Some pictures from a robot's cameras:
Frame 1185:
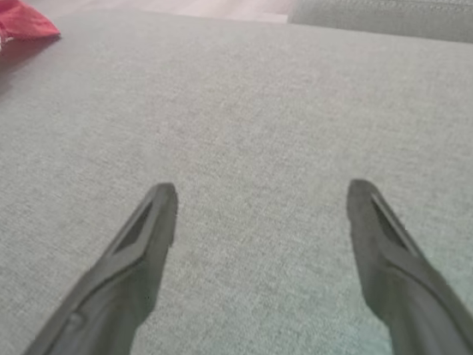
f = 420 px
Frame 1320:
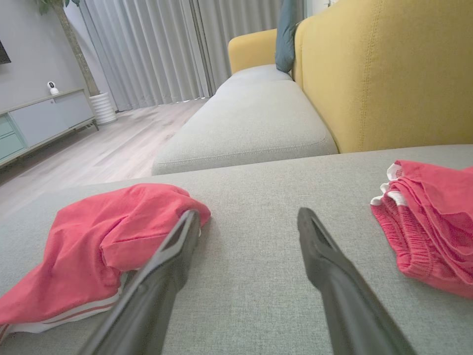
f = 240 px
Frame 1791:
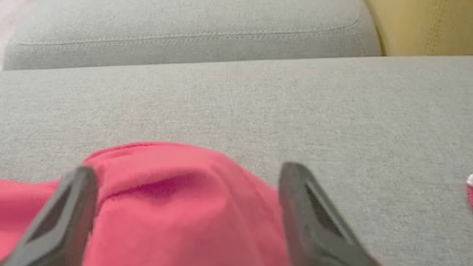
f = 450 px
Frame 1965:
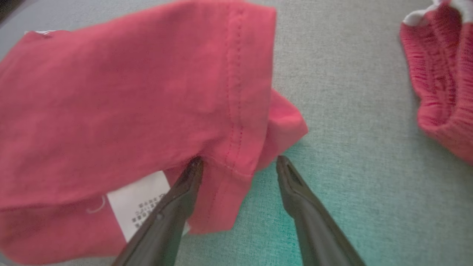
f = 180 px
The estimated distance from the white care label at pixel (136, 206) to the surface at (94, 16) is thirty-two centimetres.
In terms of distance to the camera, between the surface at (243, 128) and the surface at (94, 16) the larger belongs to the surface at (94, 16).
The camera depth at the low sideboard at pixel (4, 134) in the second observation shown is two hundred two centimetres.
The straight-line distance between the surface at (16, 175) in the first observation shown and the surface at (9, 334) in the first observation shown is ten centimetres.
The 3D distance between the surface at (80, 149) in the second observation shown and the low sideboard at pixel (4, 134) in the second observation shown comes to fifty-eight centimetres.
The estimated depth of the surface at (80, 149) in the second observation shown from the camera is two hundred forty-four centimetres.
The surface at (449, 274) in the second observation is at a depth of eighteen centimetres.
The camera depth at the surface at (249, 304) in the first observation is fifteen centimetres.
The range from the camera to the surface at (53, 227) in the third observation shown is eight centimetres.
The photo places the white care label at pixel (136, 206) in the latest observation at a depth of eight centimetres.
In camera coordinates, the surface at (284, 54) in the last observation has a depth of sixteen centimetres.
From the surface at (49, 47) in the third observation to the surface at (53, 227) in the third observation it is sixty-one centimetres.
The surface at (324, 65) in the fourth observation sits fifteen centimetres from the camera.
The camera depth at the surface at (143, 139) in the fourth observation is eight centimetres.
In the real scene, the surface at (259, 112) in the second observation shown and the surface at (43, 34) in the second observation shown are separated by three hundred thirty-eight centimetres, point to point.
